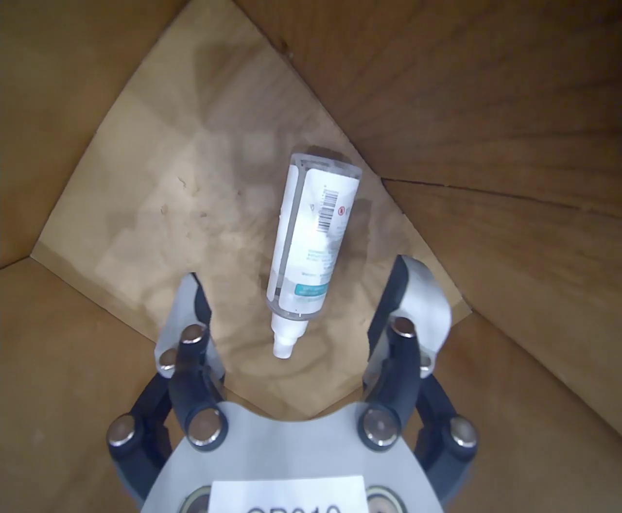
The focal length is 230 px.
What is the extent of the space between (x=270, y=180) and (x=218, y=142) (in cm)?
3.9

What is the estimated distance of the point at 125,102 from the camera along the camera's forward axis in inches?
5.10

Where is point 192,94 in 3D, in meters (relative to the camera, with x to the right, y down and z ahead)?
(-0.066, -0.099, 0.131)

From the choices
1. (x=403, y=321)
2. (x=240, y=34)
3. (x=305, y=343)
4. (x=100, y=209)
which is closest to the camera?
(x=403, y=321)

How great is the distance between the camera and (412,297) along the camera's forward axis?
3.55 inches

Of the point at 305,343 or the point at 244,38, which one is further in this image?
the point at 305,343

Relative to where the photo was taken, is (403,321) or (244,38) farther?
(244,38)

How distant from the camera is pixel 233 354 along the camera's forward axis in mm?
210

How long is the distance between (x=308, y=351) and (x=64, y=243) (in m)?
0.21

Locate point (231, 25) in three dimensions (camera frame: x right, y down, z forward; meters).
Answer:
(-0.039, -0.129, 0.117)

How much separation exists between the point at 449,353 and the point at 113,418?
251mm

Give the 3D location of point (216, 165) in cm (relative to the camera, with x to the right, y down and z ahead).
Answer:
(-5.6, -6.1, 14.7)

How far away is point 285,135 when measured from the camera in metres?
0.14

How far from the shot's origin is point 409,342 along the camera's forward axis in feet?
0.25

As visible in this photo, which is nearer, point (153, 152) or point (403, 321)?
point (403, 321)

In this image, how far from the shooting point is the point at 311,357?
21.7 cm

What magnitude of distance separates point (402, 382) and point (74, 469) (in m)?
0.18

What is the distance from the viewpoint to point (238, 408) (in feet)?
0.20

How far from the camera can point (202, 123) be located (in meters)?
0.14

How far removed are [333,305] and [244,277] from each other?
7.5 centimetres

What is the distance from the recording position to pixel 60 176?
13.5 centimetres

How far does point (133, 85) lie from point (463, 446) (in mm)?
222

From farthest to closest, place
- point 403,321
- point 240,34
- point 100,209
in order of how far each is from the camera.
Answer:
point 100,209 > point 240,34 > point 403,321
